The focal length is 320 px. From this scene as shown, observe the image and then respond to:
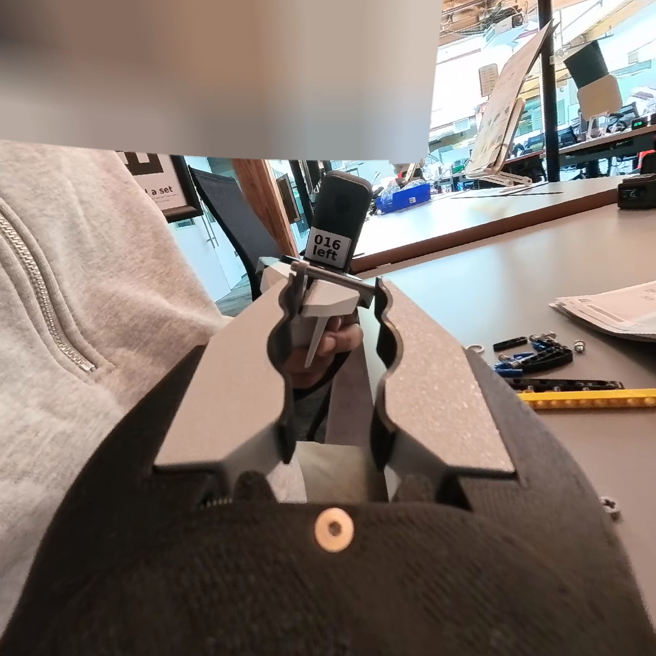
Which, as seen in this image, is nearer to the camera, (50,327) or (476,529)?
(476,529)

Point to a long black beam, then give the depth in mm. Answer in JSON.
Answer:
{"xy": [566, 384], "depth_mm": 219}

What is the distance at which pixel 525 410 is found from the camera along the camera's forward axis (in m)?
0.074

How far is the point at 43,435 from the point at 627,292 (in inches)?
17.83

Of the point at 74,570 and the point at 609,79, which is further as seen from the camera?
the point at 609,79

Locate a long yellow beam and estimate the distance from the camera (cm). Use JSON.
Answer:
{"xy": [595, 398], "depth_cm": 20.2}

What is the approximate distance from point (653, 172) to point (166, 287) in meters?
0.842

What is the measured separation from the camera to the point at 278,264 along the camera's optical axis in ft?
0.709

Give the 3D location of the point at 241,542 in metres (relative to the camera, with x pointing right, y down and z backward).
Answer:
(-0.013, 0.032, -0.051)

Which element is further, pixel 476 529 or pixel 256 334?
pixel 256 334

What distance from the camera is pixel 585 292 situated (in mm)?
344

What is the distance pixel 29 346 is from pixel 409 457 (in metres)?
0.162

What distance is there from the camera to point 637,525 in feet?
0.466

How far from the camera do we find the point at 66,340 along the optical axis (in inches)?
6.45

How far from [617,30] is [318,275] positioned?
24.145ft

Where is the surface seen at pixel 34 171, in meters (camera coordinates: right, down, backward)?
(-0.158, -0.086, -0.171)

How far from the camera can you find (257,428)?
0.234ft

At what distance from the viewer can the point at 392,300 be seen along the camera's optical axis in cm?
11.4

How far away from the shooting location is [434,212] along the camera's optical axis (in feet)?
4.152
